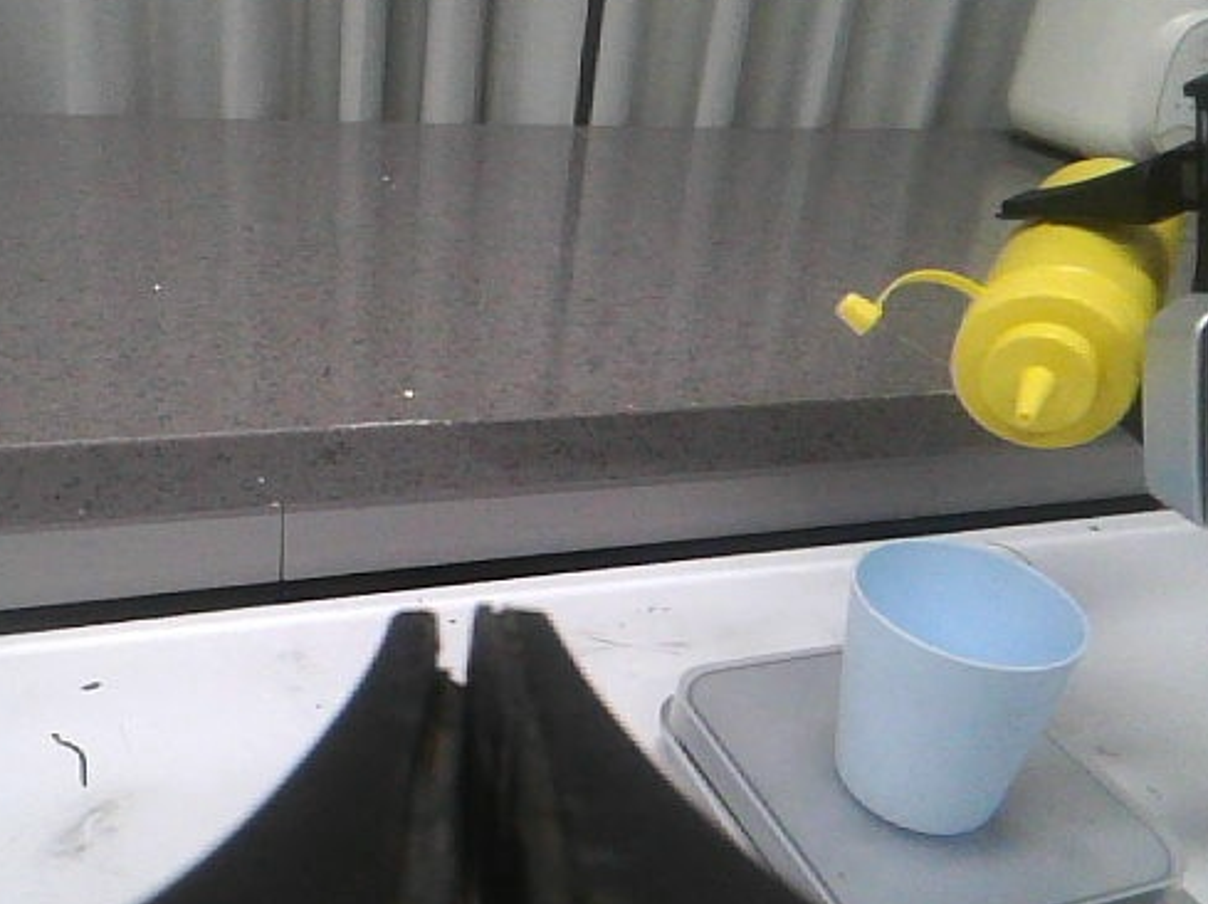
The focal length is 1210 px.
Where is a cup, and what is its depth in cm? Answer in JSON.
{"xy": [954, 742], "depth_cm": 39.9}
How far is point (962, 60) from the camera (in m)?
1.337
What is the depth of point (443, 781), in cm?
9.1
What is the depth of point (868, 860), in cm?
41.5
